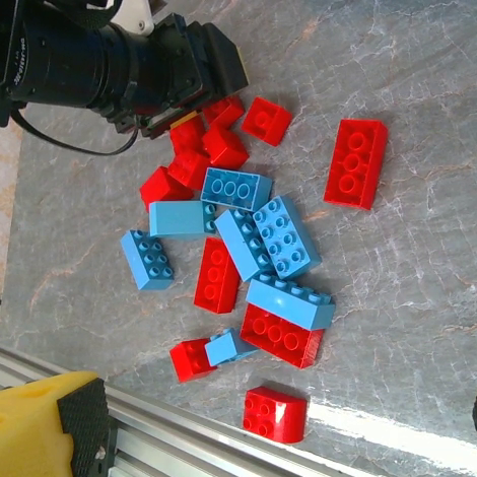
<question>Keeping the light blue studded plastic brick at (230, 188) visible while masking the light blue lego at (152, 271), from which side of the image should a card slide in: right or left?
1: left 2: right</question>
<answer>1: left</answer>
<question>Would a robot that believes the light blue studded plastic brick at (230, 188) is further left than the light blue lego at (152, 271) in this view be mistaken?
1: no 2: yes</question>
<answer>2: yes</answer>
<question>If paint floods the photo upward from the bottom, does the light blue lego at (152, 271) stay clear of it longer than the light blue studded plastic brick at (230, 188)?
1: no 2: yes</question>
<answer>1: no</answer>
